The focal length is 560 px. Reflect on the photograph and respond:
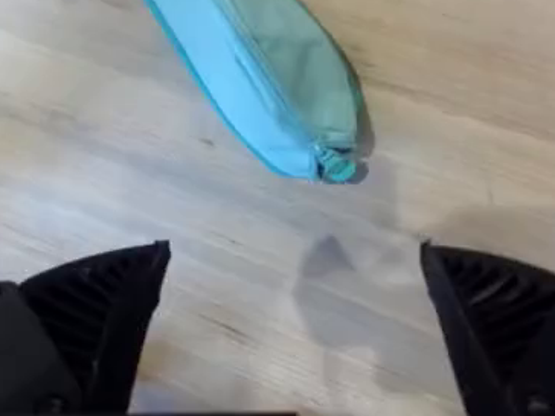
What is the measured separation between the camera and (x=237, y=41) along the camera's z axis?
324 millimetres

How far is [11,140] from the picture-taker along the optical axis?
0.459 meters

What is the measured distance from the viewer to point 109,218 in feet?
1.434

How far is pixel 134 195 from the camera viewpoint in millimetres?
431

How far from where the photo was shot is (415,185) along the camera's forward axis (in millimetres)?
378

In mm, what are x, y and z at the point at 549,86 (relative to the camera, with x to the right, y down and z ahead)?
(176, -79, 356)

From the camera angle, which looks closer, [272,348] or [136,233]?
[272,348]

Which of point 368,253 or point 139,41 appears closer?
point 368,253

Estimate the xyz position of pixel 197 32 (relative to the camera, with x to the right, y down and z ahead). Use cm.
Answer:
(-5.0, -10.9, 34.7)

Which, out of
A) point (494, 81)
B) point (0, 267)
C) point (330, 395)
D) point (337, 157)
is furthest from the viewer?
point (0, 267)

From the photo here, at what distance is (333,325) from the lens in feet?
1.288

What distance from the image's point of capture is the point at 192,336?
1.376ft

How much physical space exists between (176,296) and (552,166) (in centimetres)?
27.9

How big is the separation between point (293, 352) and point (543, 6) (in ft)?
0.944

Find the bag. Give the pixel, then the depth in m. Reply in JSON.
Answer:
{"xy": [246, 52], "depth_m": 0.322}

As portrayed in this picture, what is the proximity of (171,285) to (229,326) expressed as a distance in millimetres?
54

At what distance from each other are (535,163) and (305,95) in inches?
6.22

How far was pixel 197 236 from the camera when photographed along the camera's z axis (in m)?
0.418
